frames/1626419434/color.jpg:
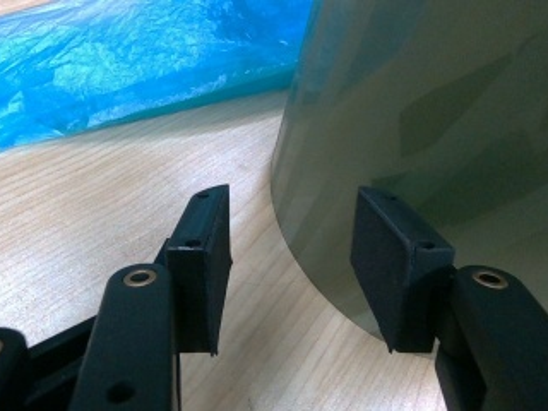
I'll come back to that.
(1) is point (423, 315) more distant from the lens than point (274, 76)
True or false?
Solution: false
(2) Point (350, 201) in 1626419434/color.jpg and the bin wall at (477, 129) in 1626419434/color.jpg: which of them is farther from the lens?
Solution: point (350, 201) in 1626419434/color.jpg
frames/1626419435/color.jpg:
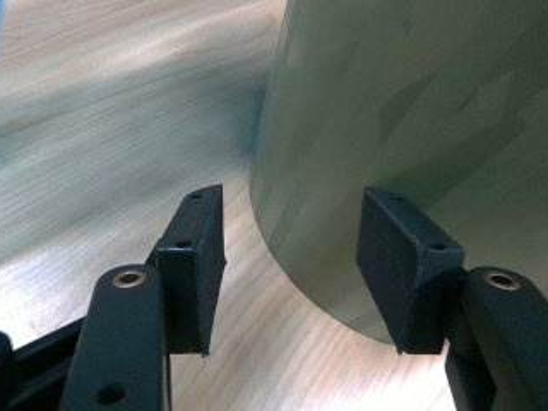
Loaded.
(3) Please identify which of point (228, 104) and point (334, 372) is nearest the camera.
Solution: point (334, 372)
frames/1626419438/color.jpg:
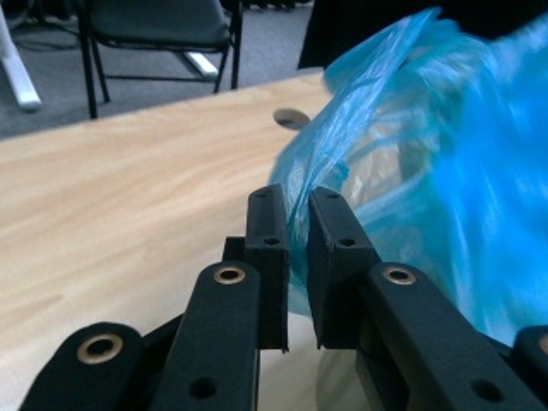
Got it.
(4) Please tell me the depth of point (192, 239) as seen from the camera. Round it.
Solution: 32cm
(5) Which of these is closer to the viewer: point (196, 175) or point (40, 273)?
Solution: point (40, 273)
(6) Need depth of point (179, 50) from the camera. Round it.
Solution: 102cm
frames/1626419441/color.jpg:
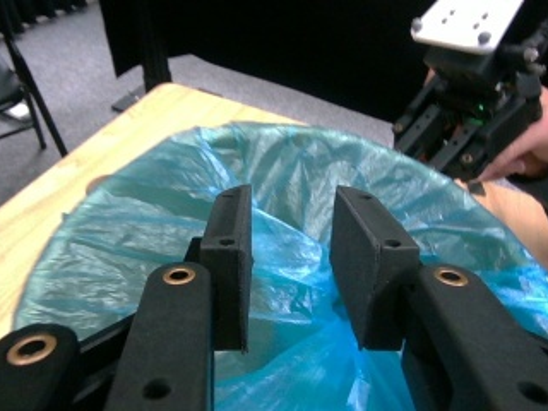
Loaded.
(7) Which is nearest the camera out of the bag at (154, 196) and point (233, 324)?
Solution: point (233, 324)
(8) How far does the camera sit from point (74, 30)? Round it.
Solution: 211cm
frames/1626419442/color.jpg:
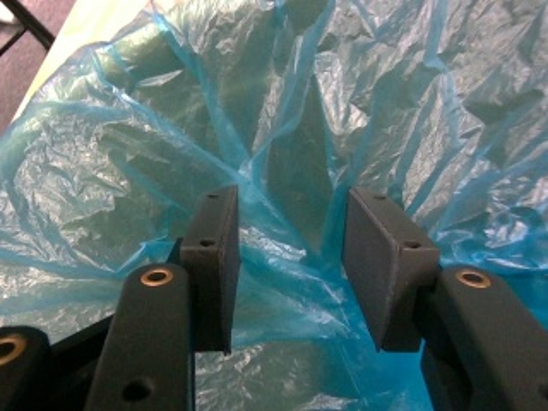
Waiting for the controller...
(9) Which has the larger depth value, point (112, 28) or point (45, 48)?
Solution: point (45, 48)
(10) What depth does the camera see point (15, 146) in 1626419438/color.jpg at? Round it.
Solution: 36cm
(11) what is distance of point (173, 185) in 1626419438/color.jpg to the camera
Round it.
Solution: 36cm
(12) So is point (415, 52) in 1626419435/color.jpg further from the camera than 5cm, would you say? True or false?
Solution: true
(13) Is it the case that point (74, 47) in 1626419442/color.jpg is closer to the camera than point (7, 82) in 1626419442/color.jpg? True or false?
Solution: true
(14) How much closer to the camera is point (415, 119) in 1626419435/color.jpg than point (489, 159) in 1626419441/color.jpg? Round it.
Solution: 17cm
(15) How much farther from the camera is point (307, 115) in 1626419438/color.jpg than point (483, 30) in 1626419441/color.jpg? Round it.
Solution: 29cm
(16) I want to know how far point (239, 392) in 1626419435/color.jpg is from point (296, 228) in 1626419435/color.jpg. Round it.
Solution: 7cm
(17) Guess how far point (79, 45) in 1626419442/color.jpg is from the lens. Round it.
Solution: 39cm
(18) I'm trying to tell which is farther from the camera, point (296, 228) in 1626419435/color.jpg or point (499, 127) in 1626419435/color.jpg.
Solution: point (296, 228) in 1626419435/color.jpg
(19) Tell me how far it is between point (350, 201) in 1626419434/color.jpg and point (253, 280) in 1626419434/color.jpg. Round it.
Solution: 7cm
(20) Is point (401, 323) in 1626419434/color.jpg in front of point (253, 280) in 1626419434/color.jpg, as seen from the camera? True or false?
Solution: true
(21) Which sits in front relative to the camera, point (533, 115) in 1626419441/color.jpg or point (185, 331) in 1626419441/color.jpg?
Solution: point (185, 331) in 1626419441/color.jpg
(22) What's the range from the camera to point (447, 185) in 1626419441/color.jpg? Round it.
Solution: 20cm
